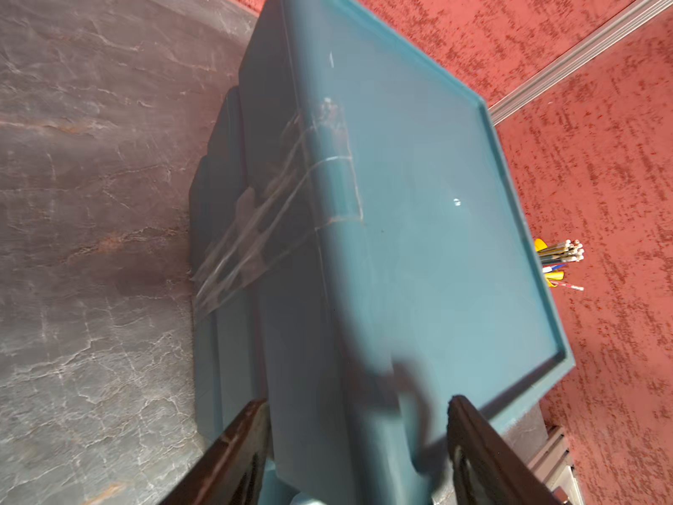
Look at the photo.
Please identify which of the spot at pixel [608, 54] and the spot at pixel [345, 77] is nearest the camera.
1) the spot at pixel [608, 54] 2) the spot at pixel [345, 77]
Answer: 2
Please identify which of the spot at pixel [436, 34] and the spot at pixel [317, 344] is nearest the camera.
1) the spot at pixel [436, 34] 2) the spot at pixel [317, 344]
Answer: 2
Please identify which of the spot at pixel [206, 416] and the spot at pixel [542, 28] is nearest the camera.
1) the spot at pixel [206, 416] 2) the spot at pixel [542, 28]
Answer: 1
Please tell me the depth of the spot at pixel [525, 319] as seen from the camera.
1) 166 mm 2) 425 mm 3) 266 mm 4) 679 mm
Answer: 1
